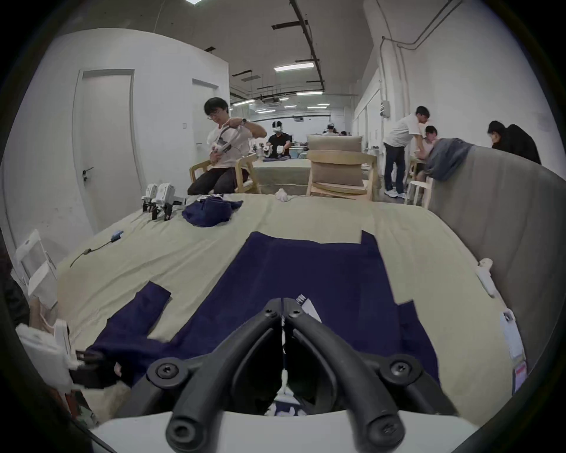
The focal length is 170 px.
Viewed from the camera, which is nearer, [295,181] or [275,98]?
[295,181]

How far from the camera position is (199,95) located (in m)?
2.234

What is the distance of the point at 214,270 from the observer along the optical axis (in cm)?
39.0

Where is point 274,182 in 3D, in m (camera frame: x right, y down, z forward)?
(-0.108, -0.540, 2.009)

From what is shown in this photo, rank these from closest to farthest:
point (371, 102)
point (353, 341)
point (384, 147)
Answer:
point (353, 341)
point (384, 147)
point (371, 102)

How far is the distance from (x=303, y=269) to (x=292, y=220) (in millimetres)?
272

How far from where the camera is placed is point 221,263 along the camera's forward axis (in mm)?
418

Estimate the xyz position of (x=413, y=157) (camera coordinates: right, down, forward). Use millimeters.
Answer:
(2038, -1088, 1949)

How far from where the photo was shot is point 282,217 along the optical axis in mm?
663

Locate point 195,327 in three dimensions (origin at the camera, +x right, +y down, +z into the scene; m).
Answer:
(-0.162, 0.186, 0.246)

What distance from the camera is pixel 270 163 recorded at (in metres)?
2.326

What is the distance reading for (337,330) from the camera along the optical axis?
0.783 ft

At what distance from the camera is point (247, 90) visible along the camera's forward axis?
6.726m

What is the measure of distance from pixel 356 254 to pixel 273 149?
3135 millimetres

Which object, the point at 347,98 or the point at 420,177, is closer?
the point at 420,177

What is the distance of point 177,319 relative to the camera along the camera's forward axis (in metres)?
0.257

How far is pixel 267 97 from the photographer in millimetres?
6367

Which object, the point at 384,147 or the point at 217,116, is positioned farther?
the point at 384,147

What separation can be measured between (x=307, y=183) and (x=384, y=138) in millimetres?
1505

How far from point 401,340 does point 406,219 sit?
0.576 m

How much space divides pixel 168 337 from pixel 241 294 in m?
0.177

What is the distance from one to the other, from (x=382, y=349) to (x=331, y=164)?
1147 mm

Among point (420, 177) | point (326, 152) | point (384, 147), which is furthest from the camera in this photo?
point (384, 147)
